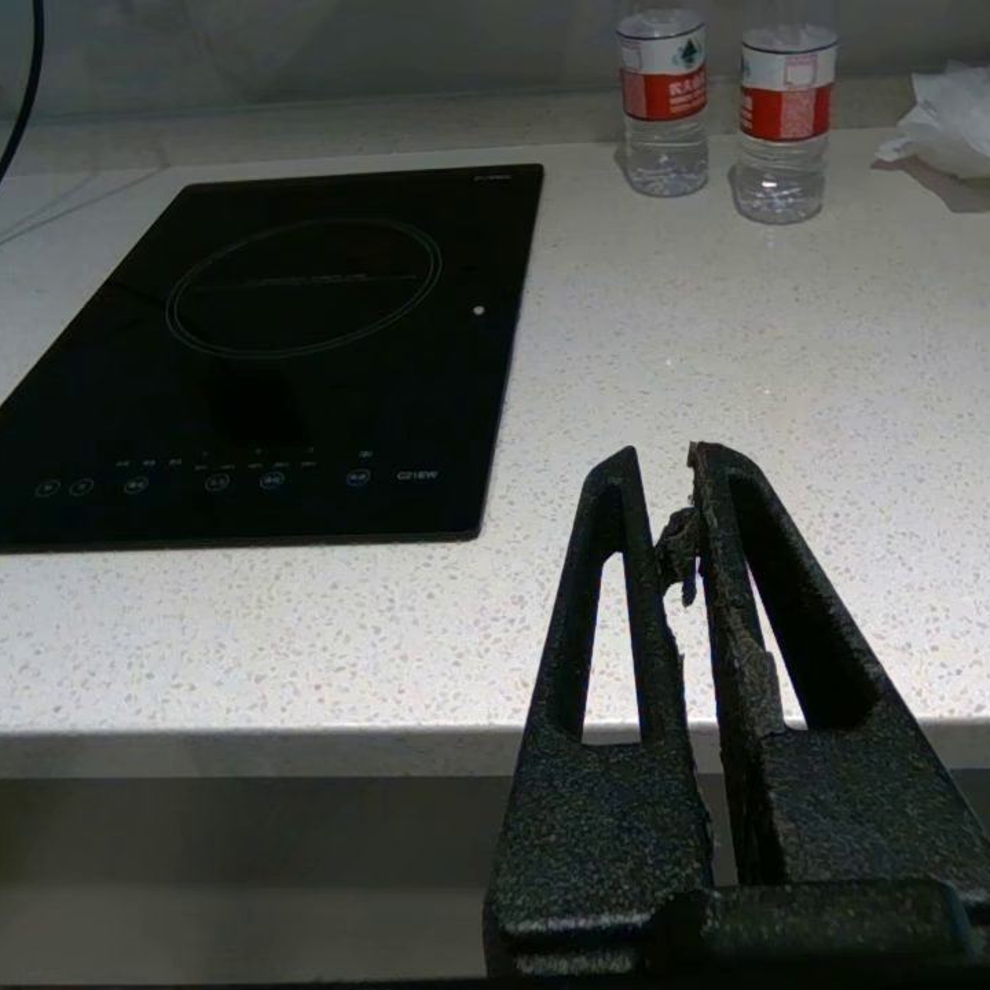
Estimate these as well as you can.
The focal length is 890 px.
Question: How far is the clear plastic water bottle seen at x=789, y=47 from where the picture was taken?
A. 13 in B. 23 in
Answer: B

